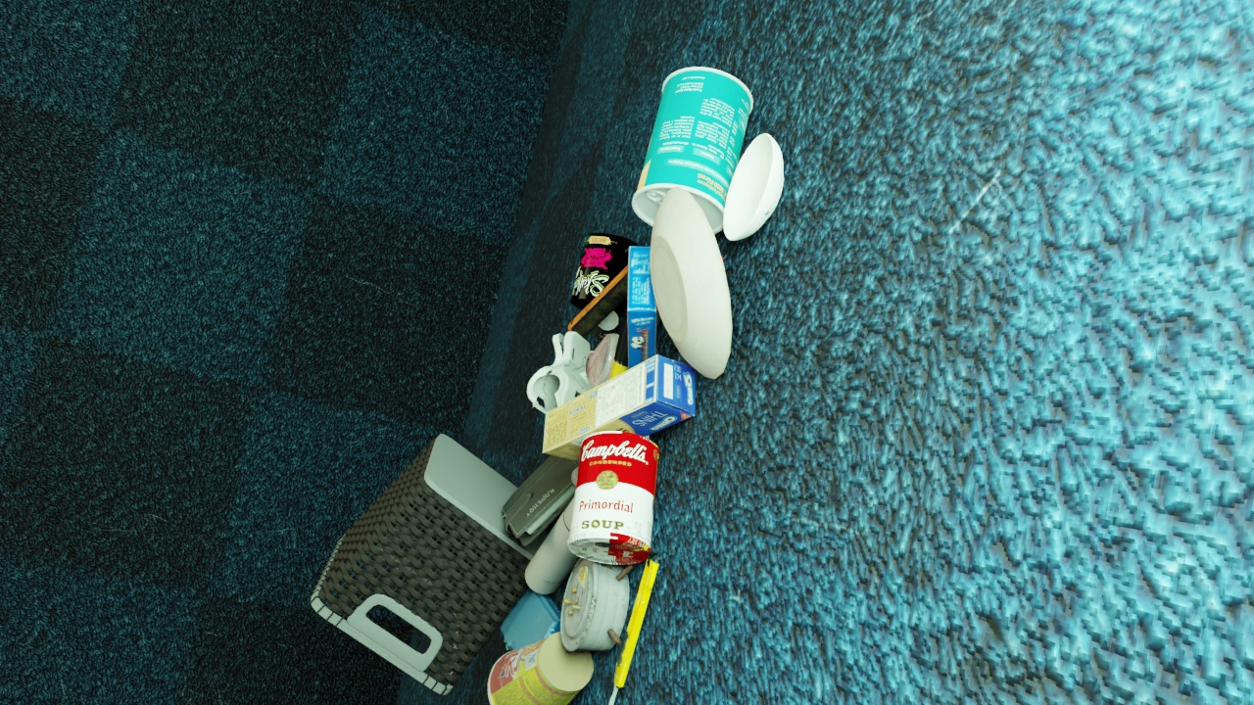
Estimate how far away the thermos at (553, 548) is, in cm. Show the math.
Edge pixels: (575, 504), (525, 580)
Actual span across the line of sight ≈ 11.9 cm
Span in pixels = √((575 − 525)² + (580 − 504)²) = 91 px
Focal length ≈ 900 px
Distance from the camera = focal length × actual span ÷ span in pixels = 900 × 11.9 ÷ 91 = 117.7 cm
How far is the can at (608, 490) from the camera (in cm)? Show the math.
Edge pixels: (619, 431), (607, 564)
Actual span across the line of sight ≈ 14.1 cm
Span in pixels = √((619 − 607)² + (564 − 431)²) = 134 px
Distance from the camera = focal length × actual span ÷ span in pixels = 900 × 14.1 ÷ 134 = 94.7 cm
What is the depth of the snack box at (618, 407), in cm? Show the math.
Edge pixels: (543, 440), (694, 377)
Actual span across the line of sight ≈ 17.7 cm
Span in pixels = √((694 − 543)² + (440 − 377)²) = 164 px
Distance from the camera = focal length × actual span ÷ span in pixels = 900 × 17.7 ÷ 164 = 97.1 cm
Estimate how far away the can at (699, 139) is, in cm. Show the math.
Edge pixels: (689, 67), (651, 225)
Actual span across the line of sight ≈ 17.1 cm
Span in pixels = √((689 − 651)² + (225 − 67)²) = 163 px
Distance from the camera = focal length × actual span ÷ span in pixels = 900 × 17.1 ÷ 163 = 94.4 cm
